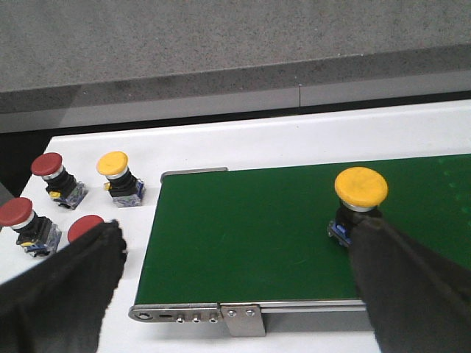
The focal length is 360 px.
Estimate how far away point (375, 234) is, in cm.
9.1
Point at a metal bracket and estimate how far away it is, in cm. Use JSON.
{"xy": [244, 321], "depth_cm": 32.2}
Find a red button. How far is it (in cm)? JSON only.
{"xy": [17, 209], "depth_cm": 40.1}
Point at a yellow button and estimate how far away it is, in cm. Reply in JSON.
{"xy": [360, 185], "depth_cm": 29.3}
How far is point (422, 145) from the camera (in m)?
0.48
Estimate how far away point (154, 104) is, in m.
0.56
